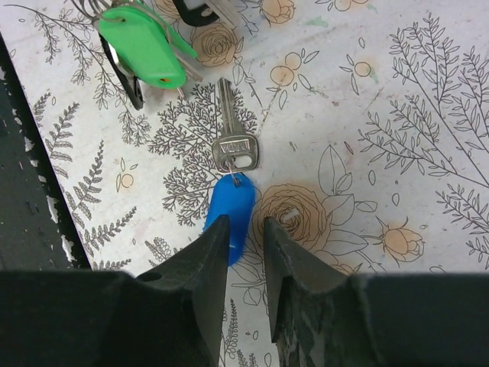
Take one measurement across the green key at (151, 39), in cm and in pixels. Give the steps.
Actual size ≈ 2.5 cm
Opposite edges: (127, 64), (167, 24)
Apparent size = √((167 − 127)² + (64 − 24)²) = 57 px
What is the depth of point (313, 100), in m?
0.156
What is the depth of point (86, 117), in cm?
17.0
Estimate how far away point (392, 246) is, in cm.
14.4
